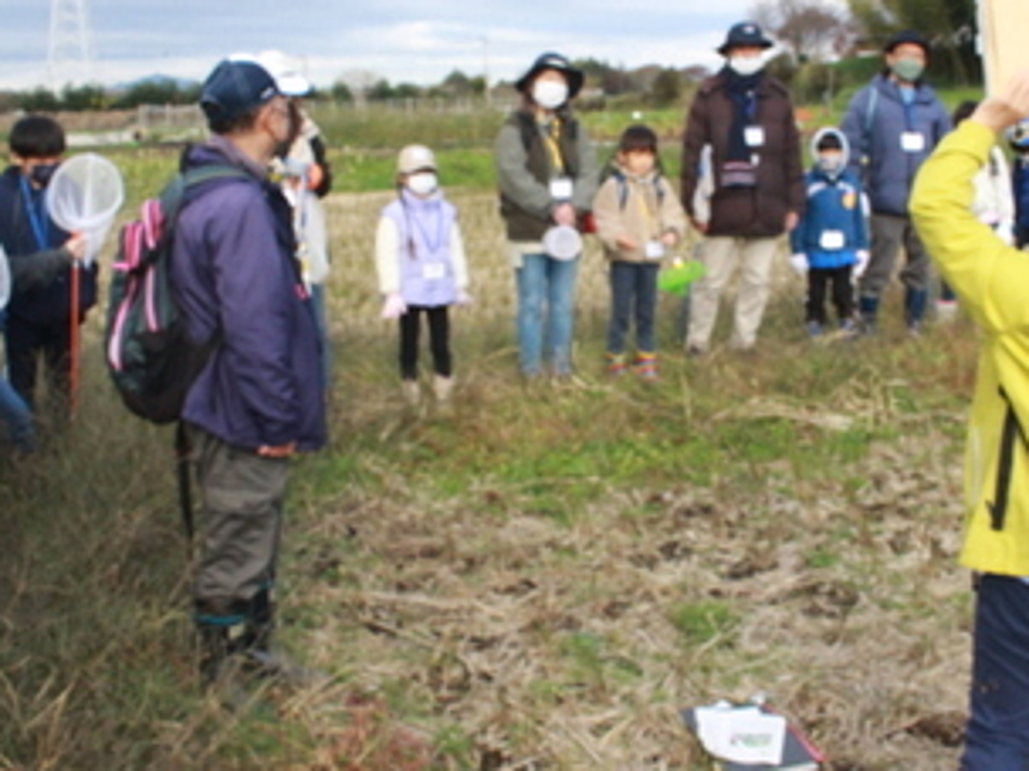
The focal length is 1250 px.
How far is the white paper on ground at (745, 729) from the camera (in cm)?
355.9
